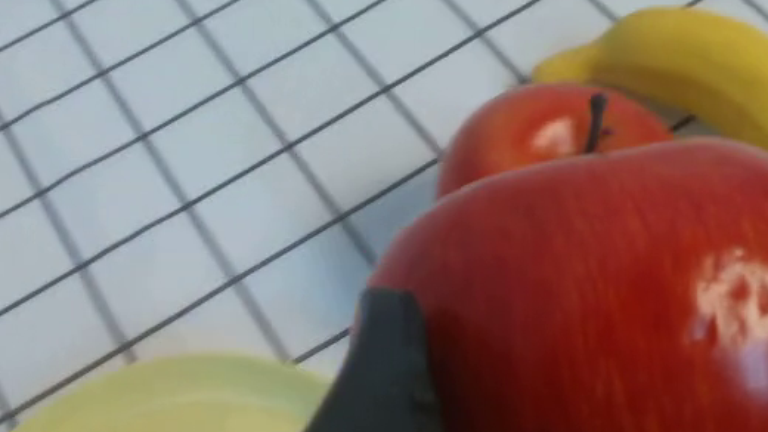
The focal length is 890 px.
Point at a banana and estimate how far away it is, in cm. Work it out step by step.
Location: (705, 62)
Endpoints: (679, 107), (712, 14)
Span in the image = √((712 - 679)² + (107 - 14)²) = 99 px
Real span ≈ 3.6 cm
Depth = focal length × real span / span in the image = 890 × 3.6 / 99 = 32.4 cm
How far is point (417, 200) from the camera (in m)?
0.354
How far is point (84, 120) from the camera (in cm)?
40.1
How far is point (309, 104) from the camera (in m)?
0.385
